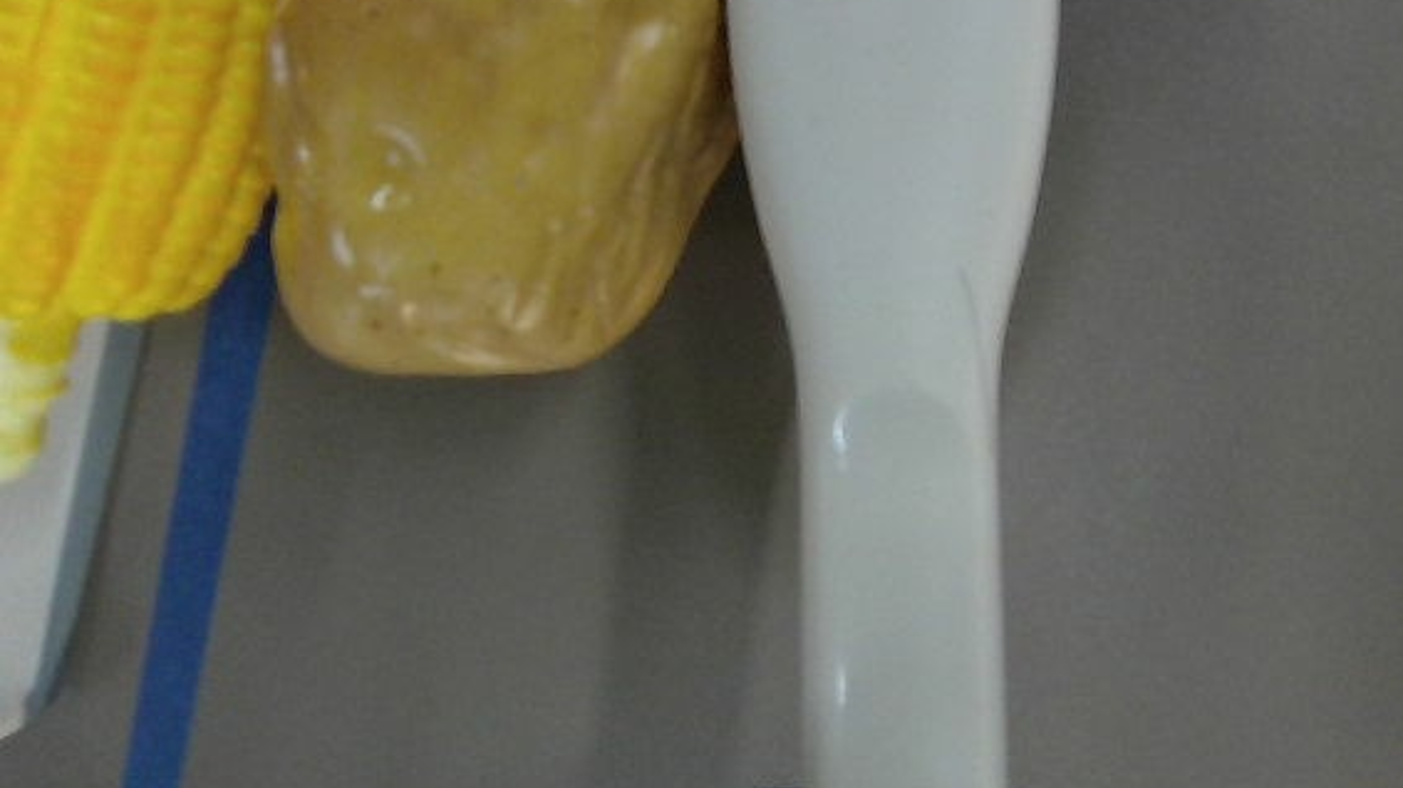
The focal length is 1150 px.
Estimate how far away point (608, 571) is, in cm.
19.7
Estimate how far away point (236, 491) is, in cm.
19.3
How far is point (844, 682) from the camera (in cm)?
12.1
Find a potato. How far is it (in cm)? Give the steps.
Position in the image: (504, 135)
Endpoints: (277, 32), (719, 4)
Span in the image = sqrt((719 - 277)**2 + (32 - 4)**2) = 443 px
True span ~ 5.3 cm
Distance = focal length * true span / span in the image = 1150 * 5.3 / 443 = 13.8 cm
